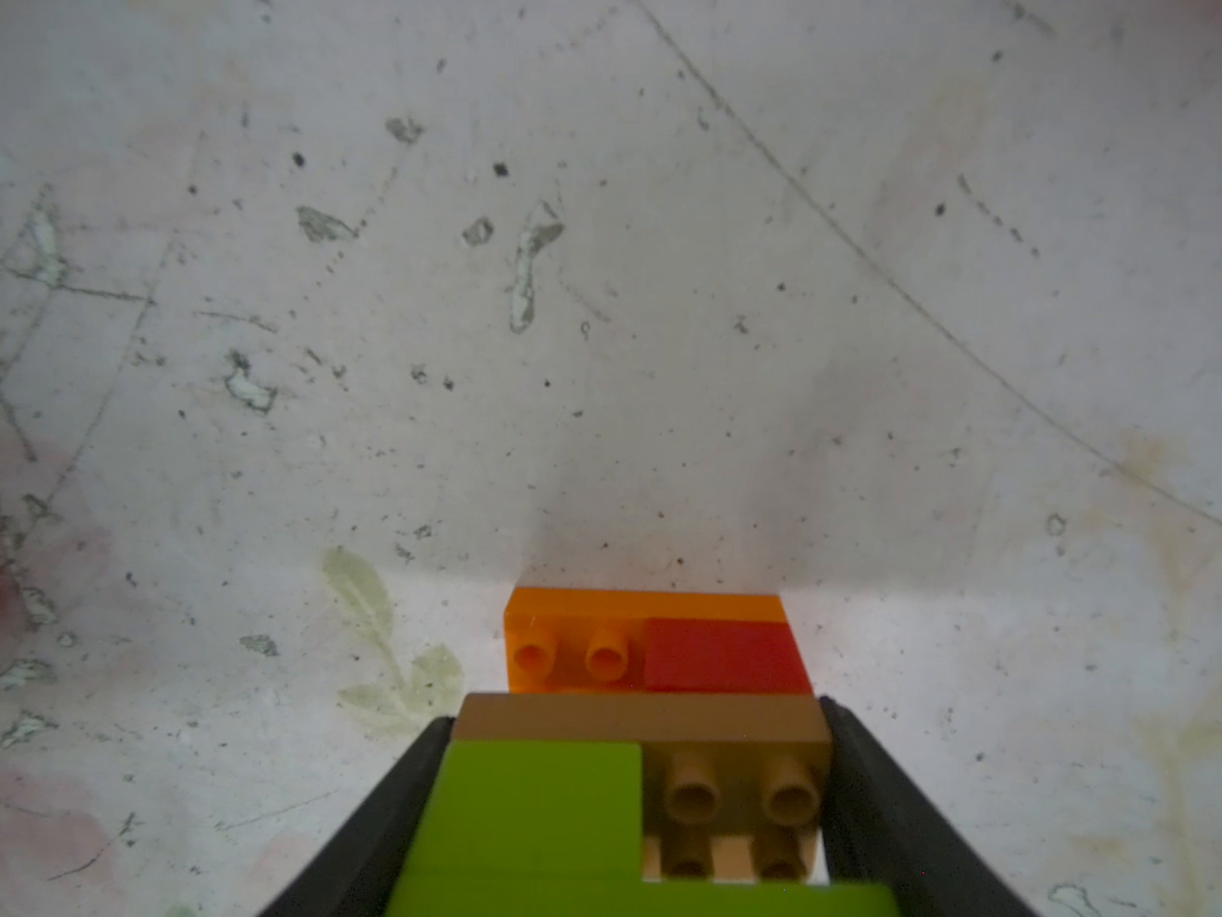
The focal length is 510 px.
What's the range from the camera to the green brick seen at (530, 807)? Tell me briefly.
The camera is 7.4 centimeters from the green brick seen at (530, 807).
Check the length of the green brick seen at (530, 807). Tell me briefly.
I'd put the green brick seen at (530, 807) at 3.1 centimeters.
